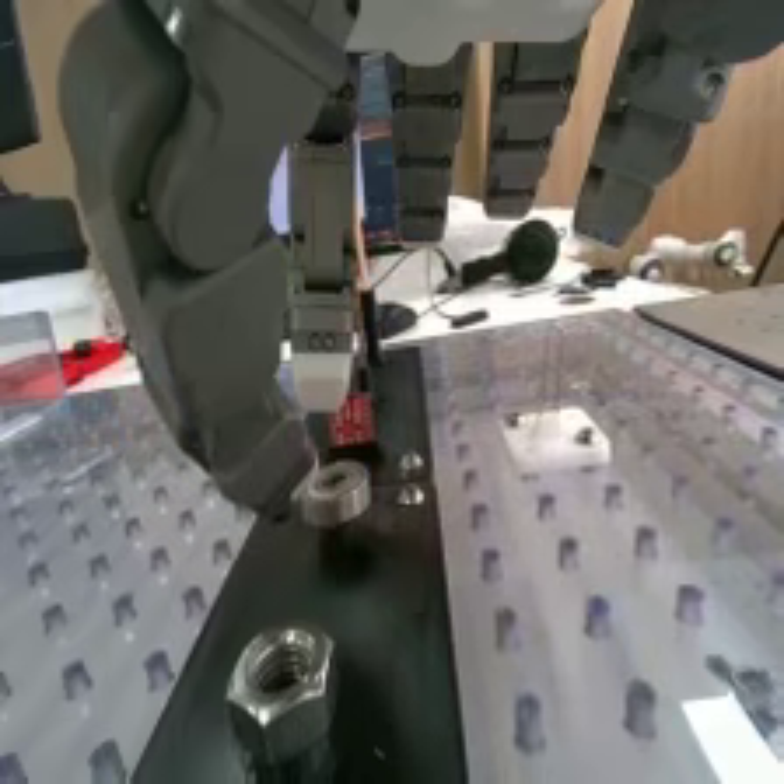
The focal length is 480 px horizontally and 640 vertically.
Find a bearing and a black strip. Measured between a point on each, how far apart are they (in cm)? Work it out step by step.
Bearing: pixel (337, 495), depth ≈ 14.8 cm
Black strip: pixel (393, 603), depth ≈ 13.0 cm
Difference in the image plane ≈ 2.6 cm
Depth difference = 14.8 − 13.0 = 1.8 cm
Total distance = √(difference in the image plane² + depth difference²) = √(2.6² + 1.8²) = 3.2 cm
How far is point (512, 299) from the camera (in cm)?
88.1
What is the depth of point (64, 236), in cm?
120.3
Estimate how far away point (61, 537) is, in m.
0.206
